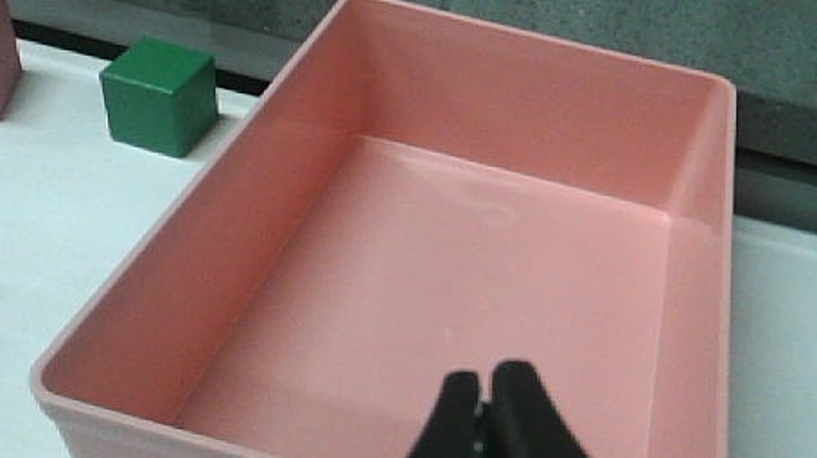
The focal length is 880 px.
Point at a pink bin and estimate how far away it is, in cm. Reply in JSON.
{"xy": [446, 194], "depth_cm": 54.5}
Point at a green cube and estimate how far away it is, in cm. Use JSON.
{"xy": [158, 88], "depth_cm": 52.3}
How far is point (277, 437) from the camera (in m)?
0.40
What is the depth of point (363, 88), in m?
0.55
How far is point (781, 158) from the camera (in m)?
0.55
